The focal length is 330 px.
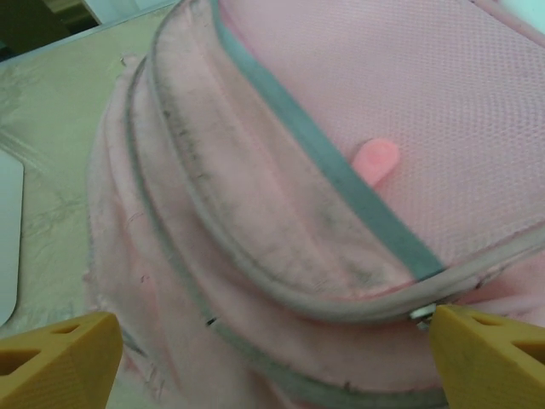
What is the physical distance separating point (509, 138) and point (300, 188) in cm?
7.1

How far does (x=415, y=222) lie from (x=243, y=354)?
0.07 meters

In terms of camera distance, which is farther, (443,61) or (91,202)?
(91,202)

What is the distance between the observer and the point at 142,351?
0.479 ft

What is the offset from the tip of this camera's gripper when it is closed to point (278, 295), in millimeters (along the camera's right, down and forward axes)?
(1, -7, 9)

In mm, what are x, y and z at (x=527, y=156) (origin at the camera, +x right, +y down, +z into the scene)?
(82, -15, 104)

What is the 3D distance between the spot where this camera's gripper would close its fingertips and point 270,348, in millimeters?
18

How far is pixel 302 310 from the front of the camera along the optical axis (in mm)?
100

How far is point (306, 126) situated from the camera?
0.409ft

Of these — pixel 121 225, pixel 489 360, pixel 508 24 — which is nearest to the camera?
pixel 489 360

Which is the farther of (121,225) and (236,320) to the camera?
(121,225)

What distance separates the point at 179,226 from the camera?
5.33 inches

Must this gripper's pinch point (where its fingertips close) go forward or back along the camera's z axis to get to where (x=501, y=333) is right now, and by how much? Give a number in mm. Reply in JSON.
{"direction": "back", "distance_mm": 20}

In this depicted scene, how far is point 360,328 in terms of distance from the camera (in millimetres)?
104

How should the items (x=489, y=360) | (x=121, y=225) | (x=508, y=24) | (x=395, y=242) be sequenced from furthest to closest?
(x=121, y=225)
(x=508, y=24)
(x=395, y=242)
(x=489, y=360)

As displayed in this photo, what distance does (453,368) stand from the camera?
0.274 ft

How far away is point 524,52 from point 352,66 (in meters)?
0.06

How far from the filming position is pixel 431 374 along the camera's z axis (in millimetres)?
98

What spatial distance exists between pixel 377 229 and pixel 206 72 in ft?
0.39

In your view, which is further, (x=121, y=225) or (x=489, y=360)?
(x=121, y=225)

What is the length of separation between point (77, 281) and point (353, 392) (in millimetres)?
242

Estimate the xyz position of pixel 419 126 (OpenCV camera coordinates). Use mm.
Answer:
(55, -29, 123)

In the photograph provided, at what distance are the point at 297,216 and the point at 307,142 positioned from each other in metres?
0.03

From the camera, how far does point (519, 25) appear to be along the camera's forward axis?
132mm

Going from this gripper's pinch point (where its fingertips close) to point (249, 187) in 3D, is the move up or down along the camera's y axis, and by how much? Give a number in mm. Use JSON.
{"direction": "up", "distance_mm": 41}

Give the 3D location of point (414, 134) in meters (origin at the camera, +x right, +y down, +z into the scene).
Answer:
(0.053, -0.026, 0.122)

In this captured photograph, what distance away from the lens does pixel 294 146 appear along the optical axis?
12.3 centimetres
